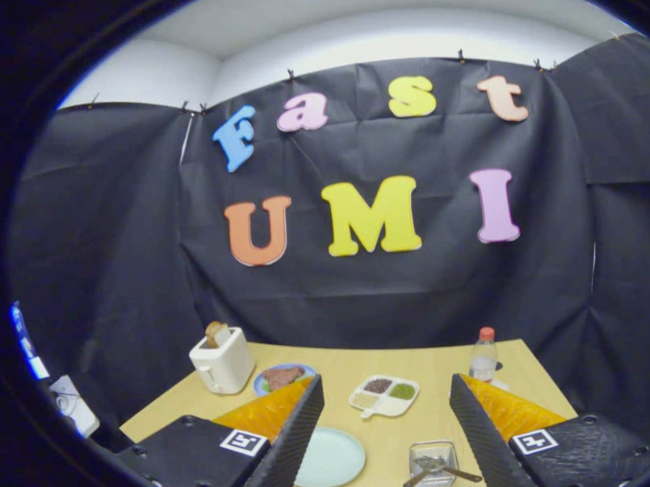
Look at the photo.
Pixel <562, 106> appears at a camera distance of 22.9 inches.
Of pixel <430, 310> and pixel <289, 160>, the one sitting further away is pixel <289, 160>.
The image puts pixel <575, 219> at a depth of 24.7 inches.
As the crow flies, pixel <436, 161> to pixel <562, 106> is 27.1 inches.
